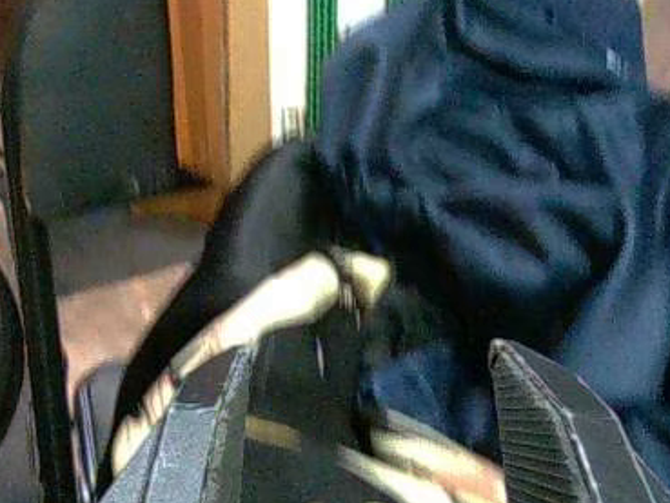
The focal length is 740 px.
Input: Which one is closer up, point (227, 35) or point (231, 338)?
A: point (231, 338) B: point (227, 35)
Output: A
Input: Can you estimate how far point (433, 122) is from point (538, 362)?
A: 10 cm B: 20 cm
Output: B
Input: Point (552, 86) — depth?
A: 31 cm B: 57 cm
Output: A
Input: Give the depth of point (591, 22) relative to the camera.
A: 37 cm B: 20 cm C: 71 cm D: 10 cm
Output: A
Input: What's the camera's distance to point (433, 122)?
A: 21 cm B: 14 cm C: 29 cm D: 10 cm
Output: C
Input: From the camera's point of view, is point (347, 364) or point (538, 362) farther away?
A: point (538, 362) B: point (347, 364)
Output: B
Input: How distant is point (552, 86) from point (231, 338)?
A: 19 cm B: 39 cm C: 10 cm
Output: A
